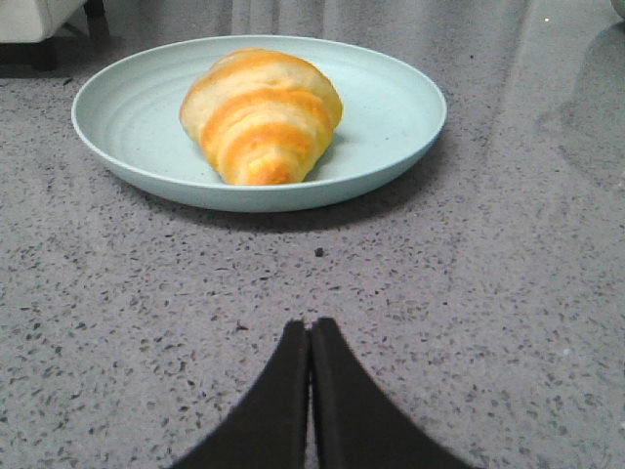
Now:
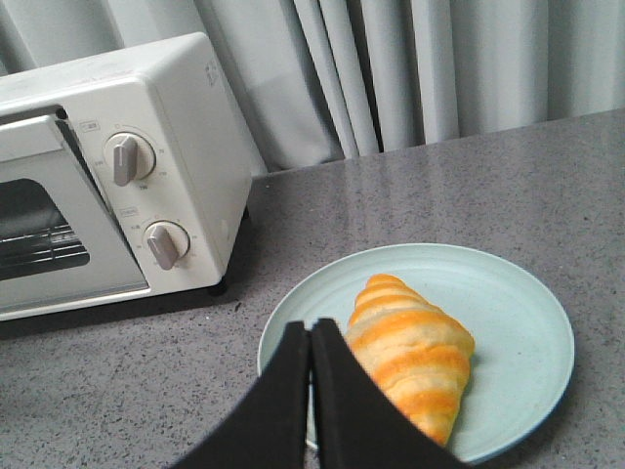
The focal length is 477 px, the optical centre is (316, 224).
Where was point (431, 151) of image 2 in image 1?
out of view
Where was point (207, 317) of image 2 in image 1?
[24, 86]
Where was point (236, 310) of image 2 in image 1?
[65, 84]
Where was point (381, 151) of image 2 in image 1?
out of view
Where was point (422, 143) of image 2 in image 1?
out of view
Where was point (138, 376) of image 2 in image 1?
out of view
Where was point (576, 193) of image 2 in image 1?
[466, 40]
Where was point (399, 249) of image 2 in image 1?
[277, 42]
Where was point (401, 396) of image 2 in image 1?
[249, 127]
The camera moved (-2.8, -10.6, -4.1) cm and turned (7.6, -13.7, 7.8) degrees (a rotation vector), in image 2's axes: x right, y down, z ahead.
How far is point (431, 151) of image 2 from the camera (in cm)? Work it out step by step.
Same point in image 1: out of view, so can't triangulate
Depth ≈ 61.7 cm
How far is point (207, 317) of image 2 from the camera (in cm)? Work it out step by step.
Same point in image 1: (24, 86)
Lens distortion: small
Without the rotation = (24, 86) rotated by (-7.6, 13.7, -7.8) degrees = (158, 191)
Shift in y = 191 − 317 = -126 px
Pixels from centre = 191 − 224 = -33 px
Depth = (focal length × move down − pixels from centre × move ahead) / shift = (477 × (-10.6) − (-33) × (-4.1)) / (-126) = (-5056.2 − 135.3) / (-126) = -5191.5 / (-126) = 41.2 cm
